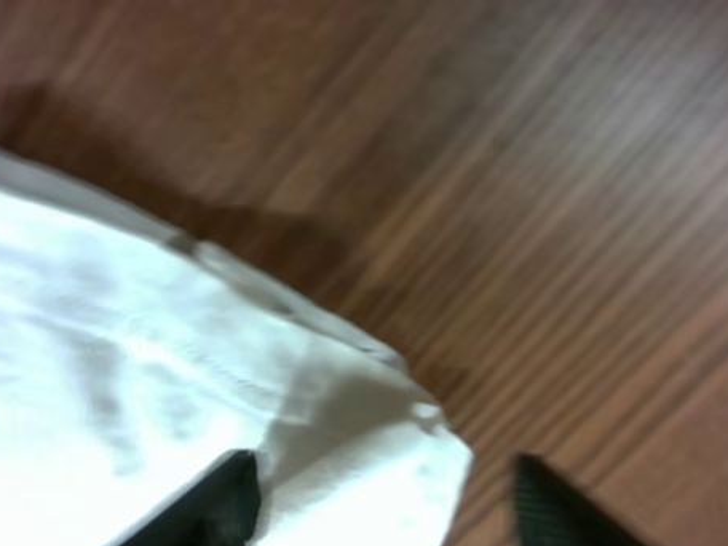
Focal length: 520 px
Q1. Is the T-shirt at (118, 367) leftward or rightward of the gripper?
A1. left

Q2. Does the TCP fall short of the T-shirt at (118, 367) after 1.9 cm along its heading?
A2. yes

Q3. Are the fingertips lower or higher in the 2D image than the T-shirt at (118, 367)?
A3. lower

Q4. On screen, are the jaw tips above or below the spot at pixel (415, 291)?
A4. below

